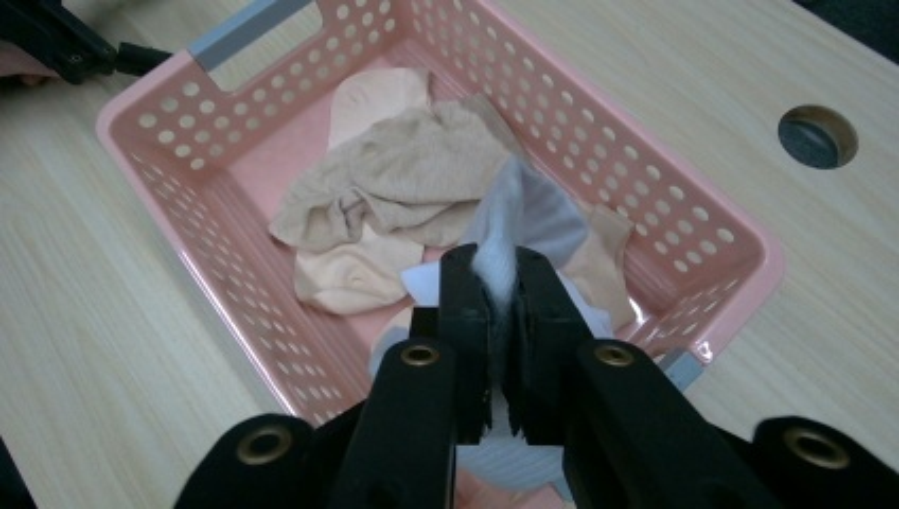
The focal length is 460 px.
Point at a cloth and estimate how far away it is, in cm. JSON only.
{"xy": [403, 179], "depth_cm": 28.6}
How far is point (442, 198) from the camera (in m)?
0.28
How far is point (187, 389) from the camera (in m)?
0.28
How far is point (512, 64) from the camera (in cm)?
26.7
